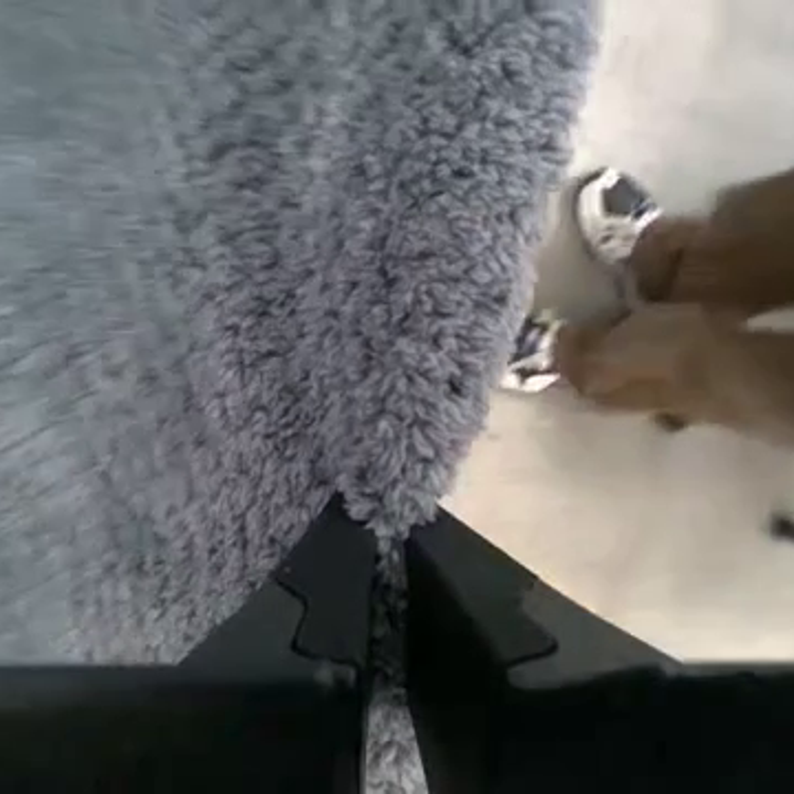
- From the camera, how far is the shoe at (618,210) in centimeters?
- Along the camera's viewing axis, the shoe at (618,210) is 25.3 centimetres out.
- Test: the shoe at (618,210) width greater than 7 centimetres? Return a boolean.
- false
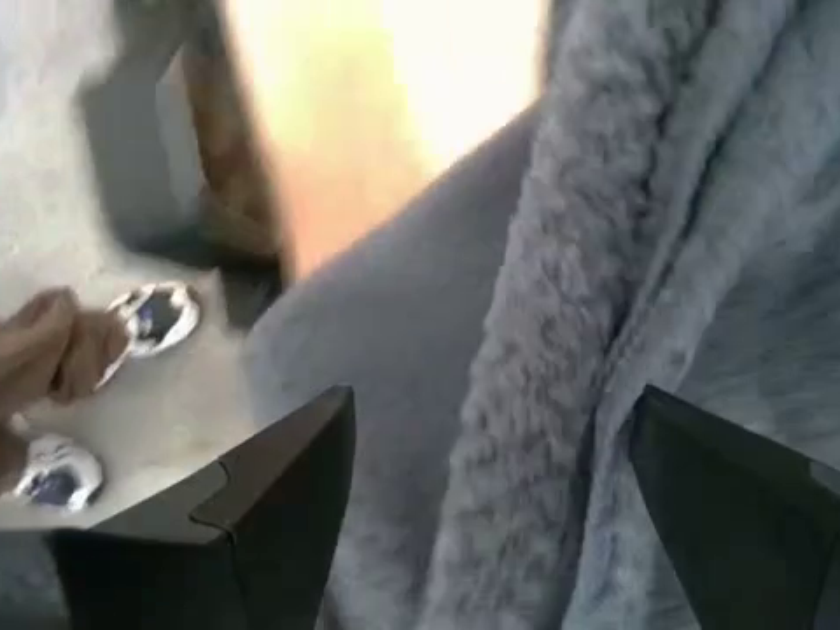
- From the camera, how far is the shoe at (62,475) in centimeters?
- Along the camera's viewing axis, the shoe at (62,475) is 95.6 centimetres out.
